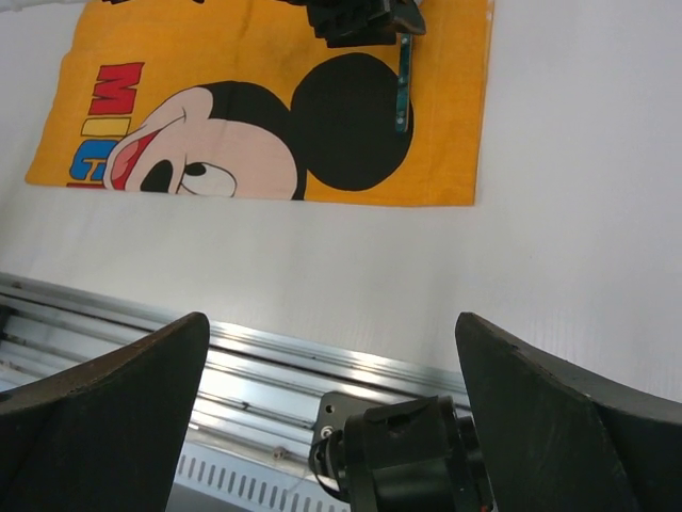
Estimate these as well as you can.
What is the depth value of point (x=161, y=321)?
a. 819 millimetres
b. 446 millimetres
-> b.
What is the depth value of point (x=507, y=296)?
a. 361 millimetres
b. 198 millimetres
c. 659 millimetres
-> a.
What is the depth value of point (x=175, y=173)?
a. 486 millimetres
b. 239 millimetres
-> a.
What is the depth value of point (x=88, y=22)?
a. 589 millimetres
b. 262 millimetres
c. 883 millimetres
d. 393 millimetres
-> a.
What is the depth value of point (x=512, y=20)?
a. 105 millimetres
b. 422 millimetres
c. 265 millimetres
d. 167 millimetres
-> b.
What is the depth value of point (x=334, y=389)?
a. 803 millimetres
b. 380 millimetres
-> b.
